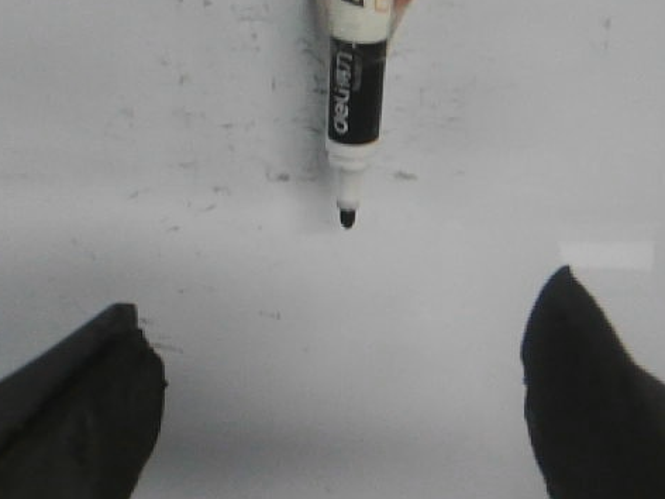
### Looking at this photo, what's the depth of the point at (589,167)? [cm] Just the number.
21.5

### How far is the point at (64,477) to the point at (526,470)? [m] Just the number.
0.249

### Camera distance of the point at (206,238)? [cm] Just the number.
23.6

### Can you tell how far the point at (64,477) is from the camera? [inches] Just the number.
3.5

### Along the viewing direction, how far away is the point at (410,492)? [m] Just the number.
0.312

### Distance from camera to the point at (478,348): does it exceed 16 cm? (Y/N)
Y.

